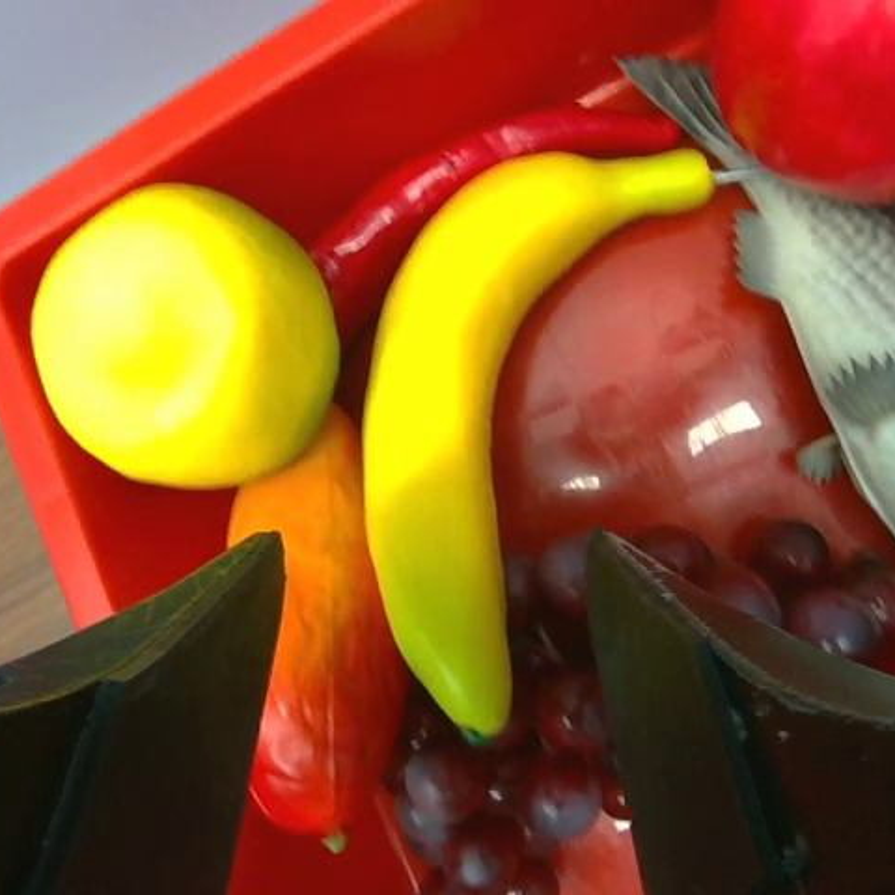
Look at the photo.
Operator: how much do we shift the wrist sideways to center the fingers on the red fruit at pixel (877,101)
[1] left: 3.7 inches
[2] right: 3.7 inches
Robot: [2] right: 3.7 inches
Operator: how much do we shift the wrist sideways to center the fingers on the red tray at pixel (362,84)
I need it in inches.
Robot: left: 0.7 inches
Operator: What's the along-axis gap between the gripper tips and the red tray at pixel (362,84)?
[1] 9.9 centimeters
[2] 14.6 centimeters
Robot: [1] 9.9 centimeters
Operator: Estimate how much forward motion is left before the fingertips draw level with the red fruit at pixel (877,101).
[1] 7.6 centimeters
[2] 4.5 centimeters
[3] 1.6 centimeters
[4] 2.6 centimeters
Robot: [1] 7.6 centimeters
